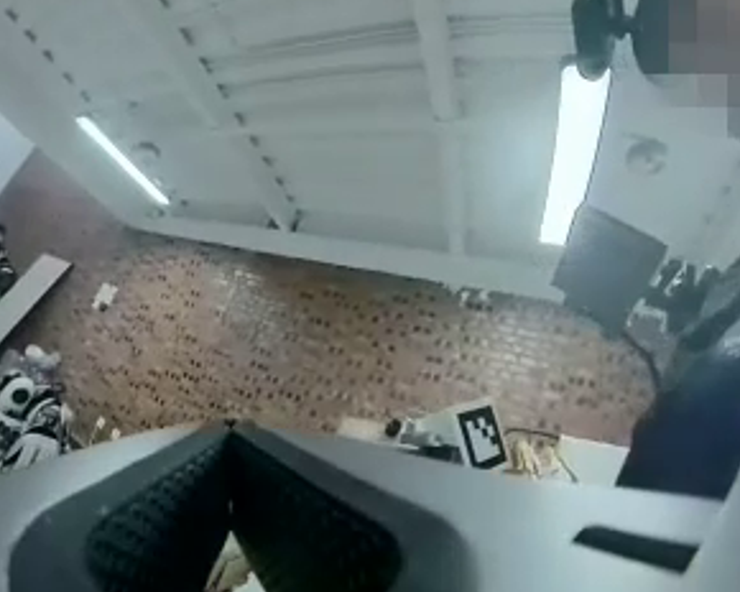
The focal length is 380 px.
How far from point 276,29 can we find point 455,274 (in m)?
2.109

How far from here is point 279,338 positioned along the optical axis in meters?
3.109

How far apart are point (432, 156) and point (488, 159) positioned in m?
0.354

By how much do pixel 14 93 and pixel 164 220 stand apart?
2201 mm

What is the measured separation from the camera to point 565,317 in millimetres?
2757

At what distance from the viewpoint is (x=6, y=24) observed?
1.665 metres

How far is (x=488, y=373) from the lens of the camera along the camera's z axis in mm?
2710

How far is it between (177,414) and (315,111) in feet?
8.674

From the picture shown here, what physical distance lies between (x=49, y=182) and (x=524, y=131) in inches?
294.20

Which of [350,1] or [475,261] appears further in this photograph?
[475,261]

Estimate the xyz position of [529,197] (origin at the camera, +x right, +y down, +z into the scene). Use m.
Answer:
(1.092, -0.621, 2.639)

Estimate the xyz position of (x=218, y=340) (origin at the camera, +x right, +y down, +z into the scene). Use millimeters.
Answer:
(-1283, 422, 3196)

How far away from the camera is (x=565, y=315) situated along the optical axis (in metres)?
2.763

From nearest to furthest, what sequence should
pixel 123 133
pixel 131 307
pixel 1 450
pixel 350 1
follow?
pixel 350 1 < pixel 1 450 < pixel 123 133 < pixel 131 307

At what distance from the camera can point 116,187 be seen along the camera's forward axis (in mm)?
3545

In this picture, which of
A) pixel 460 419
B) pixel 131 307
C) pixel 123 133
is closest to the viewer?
pixel 460 419

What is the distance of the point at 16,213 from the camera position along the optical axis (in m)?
5.064

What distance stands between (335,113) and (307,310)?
157.2 centimetres

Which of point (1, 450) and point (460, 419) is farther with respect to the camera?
point (1, 450)

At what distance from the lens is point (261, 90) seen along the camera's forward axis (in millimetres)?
2235

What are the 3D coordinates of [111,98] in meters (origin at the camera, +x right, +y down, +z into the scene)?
(-2.147, -1.716, 2.511)

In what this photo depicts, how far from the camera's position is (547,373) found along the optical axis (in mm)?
2635

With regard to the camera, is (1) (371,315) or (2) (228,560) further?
(1) (371,315)
